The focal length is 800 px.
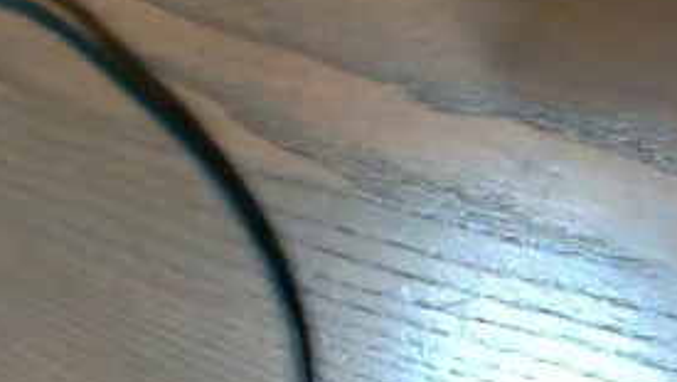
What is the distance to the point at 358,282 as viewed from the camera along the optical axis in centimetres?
16.6

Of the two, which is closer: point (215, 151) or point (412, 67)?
point (412, 67)

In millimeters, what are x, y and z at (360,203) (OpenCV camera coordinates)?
(4, 2, 160)

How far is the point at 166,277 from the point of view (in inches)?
7.74

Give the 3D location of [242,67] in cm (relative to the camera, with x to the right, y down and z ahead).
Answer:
(-2.0, -2.6, 16.8)

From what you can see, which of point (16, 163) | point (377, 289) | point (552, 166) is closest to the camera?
point (552, 166)

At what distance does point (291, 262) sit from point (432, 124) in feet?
0.155

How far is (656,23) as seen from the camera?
12.3 cm

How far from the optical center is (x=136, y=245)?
200 millimetres

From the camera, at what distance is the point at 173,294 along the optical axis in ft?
0.647

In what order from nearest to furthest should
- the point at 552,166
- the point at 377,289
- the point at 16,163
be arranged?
the point at 552,166 → the point at 377,289 → the point at 16,163

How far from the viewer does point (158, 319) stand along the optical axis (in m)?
0.202

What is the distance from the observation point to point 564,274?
0.464ft

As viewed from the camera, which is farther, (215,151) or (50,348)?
(50,348)

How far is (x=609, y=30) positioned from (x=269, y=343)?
0.334ft

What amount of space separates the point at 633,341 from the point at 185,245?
4.04 inches

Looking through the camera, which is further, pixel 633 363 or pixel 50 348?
pixel 50 348

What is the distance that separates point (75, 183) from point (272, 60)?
7.4 cm

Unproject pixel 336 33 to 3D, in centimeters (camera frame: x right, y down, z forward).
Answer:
(0.0, -3.0, 15.4)

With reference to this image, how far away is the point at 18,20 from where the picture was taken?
0.203 m

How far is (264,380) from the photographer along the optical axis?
188 mm
